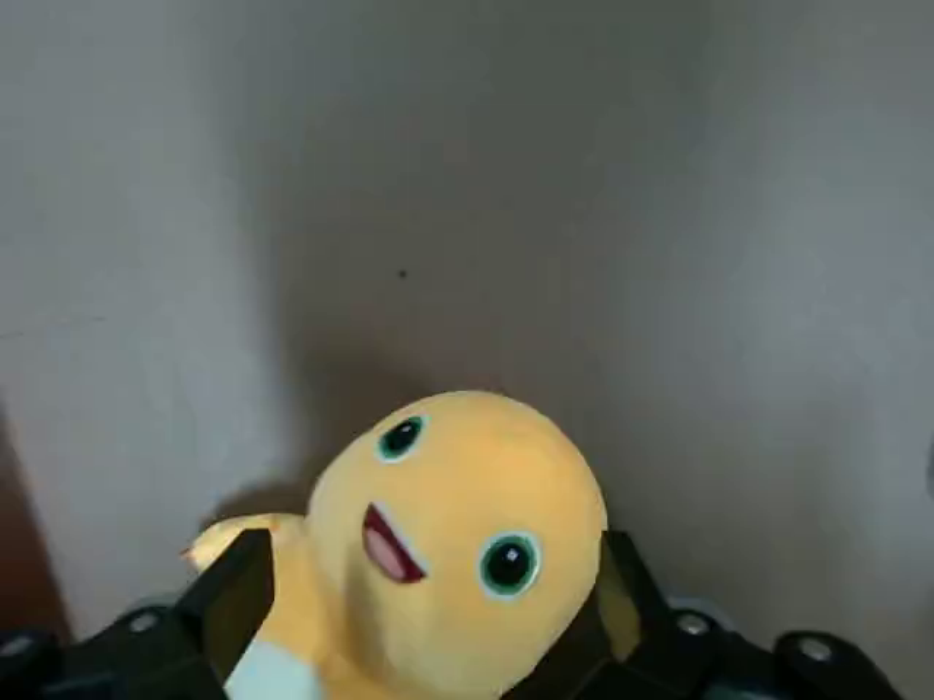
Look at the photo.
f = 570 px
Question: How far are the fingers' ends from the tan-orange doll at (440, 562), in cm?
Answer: 2.7 cm

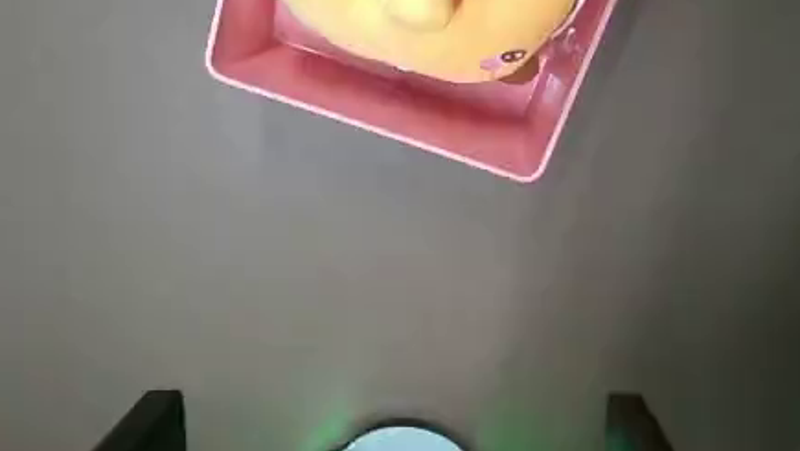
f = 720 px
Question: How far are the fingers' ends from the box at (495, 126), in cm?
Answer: 39.8 cm

